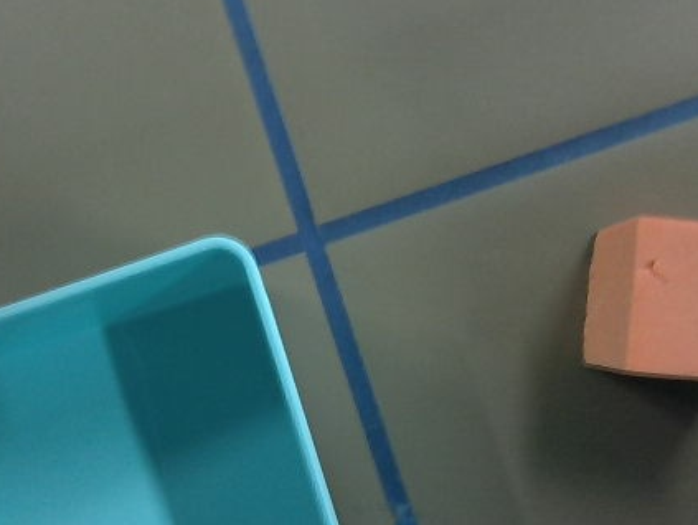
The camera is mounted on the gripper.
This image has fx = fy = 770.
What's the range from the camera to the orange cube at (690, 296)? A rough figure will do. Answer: About 12 inches.
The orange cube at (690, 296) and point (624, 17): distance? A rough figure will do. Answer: roughly 6 inches
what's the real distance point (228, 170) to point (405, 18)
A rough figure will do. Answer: It's about 4 inches.
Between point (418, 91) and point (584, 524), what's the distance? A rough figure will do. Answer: Roughly 9 inches.
